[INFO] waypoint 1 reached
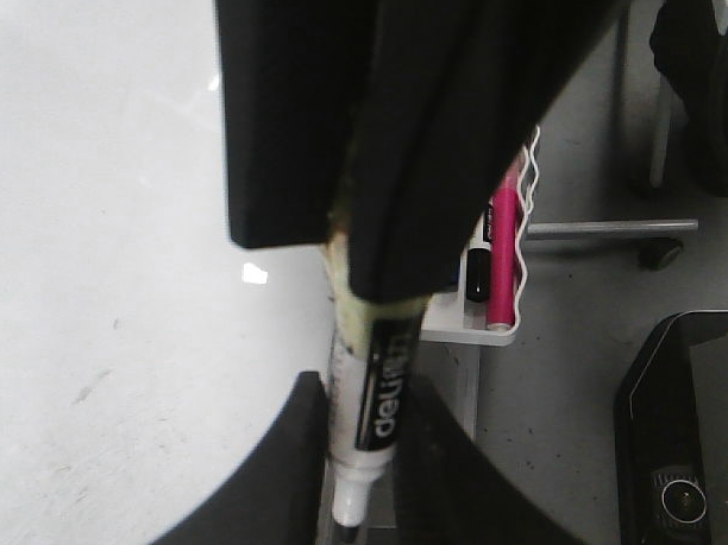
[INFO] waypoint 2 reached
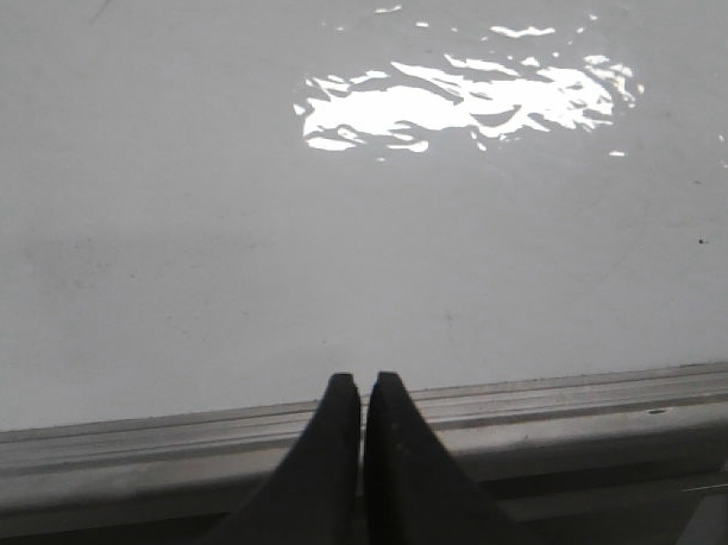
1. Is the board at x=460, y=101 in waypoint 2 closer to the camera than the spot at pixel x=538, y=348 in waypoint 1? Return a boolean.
true
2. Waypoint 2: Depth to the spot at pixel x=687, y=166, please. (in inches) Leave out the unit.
7.8
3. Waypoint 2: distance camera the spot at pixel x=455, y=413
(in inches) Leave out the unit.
6.8
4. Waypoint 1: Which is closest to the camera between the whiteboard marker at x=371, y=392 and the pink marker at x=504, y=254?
whiteboard marker
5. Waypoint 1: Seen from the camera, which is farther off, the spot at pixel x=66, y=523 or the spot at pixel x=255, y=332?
spot at pixel x=255, y=332
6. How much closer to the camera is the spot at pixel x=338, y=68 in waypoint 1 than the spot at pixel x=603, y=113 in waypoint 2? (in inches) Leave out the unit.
4.8
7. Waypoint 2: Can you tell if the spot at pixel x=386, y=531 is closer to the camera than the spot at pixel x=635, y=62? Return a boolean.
true
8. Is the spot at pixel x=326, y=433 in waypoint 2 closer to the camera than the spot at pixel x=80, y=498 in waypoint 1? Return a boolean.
true
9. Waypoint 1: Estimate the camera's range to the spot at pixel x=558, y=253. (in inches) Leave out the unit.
43.8
